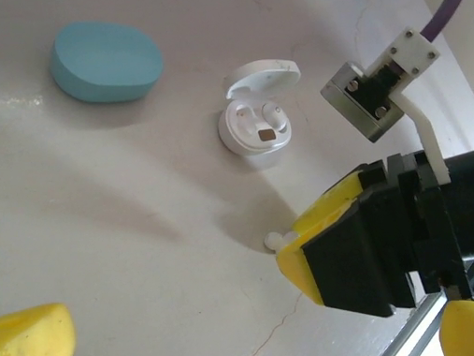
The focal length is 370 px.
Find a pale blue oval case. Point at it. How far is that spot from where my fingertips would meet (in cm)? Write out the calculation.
Where the fingertips would meet: at (256, 321), depth ≈ 9.4 cm
Pale blue oval case: at (103, 63), depth ≈ 19.5 cm
Ahead = object depth − fingertip depth = 19.5 − 9.4 = 10.1 cm
Right of the fingertips ≈ -8.0 cm
Down from the fingertips ≈ -9.9 cm
Total distance = √(ahead² + right² + down²) = √(10.1² + (-8.0)² + (-9.9)²) = 16.2 cm
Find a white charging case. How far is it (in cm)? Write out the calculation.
Location: (261, 81)
Opposite edges: (252, 154), (264, 60)
Apparent span = √((264 − 252)² + (154 − 60)²) = 95 px
Physical span ≈ 6.2 cm
Distance from the camera = focal length × physical span ÷ apparent span = 370 × 6.2 ÷ 95 = 24.1 cm
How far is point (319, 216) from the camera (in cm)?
25.3
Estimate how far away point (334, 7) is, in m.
0.422
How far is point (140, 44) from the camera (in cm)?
21.4
